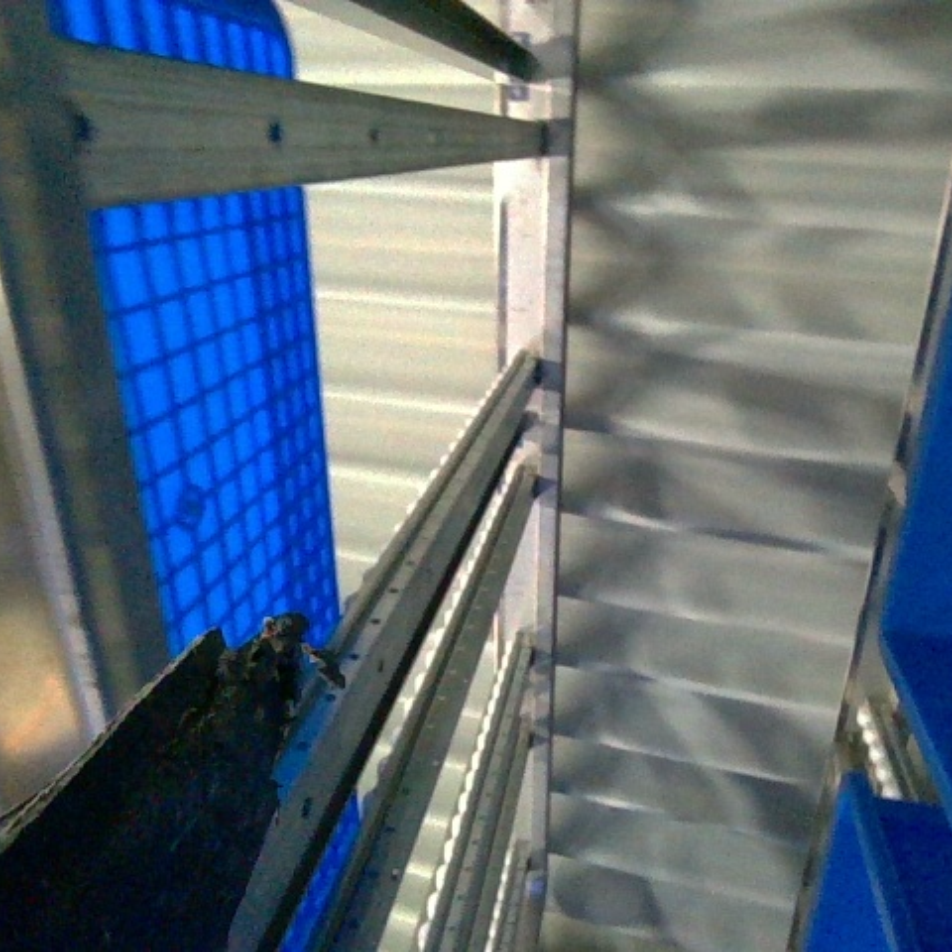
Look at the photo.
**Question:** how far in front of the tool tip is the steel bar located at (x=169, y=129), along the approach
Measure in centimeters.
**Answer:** 15.8 cm

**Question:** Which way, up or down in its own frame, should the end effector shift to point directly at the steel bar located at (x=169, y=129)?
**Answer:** up

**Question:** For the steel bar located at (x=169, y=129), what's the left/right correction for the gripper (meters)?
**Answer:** left 0.116 m

